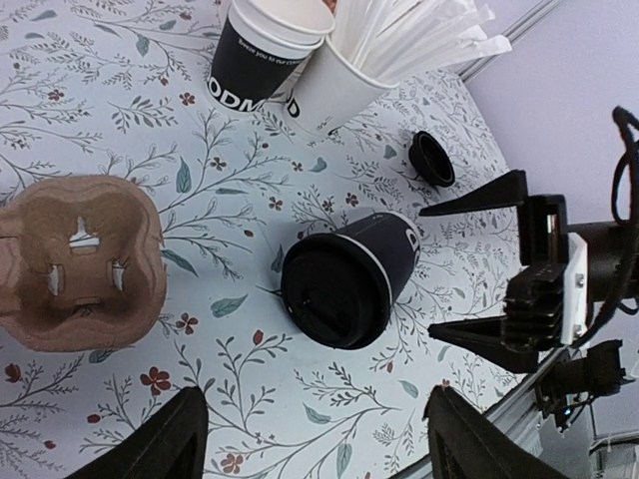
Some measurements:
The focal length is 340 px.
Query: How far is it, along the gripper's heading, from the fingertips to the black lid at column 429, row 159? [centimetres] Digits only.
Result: 41.6
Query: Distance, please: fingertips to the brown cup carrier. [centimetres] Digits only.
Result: 18.2
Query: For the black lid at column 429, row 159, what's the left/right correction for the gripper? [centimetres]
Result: 16.5 right
